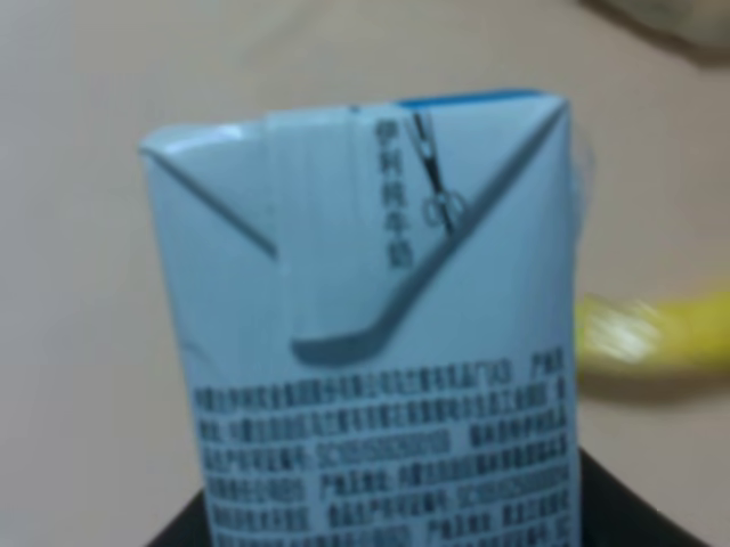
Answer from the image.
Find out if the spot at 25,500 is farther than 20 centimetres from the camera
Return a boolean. True
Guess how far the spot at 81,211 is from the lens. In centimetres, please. Depth: 36.7 centimetres.
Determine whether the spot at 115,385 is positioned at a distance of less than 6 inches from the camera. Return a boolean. False
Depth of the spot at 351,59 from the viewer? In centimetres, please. It's 38.6 centimetres away.
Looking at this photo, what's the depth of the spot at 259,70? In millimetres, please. Its depth is about 388 millimetres.
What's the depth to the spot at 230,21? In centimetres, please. It's about 40.1 centimetres away.
